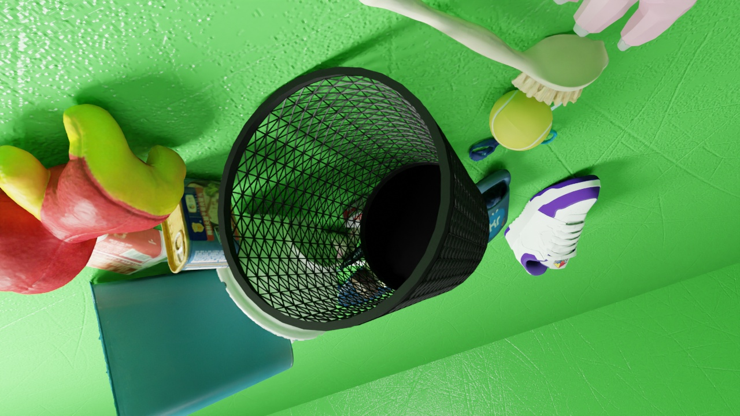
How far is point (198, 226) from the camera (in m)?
0.52
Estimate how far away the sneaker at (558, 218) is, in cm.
90.8
